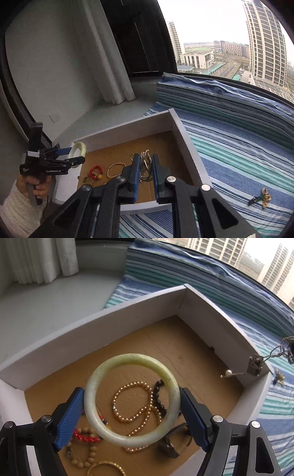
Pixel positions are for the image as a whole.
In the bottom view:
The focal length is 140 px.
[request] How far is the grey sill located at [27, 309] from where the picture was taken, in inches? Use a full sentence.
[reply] The estimated depth of the grey sill located at [27, 309] from the camera is 12.4 inches.
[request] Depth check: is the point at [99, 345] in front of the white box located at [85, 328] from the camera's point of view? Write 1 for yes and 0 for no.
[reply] 0
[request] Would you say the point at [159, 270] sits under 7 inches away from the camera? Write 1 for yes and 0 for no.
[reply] 0
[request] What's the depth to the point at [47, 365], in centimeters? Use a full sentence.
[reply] The range from the camera to the point at [47, 365] is 20.7 centimeters.
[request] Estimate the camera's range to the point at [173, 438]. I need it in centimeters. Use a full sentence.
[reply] The distance between the lens and the point at [173, 438] is 22.7 centimeters.
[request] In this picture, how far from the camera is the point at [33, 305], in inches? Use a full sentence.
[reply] The camera is separated from the point at [33, 305] by 12.9 inches.
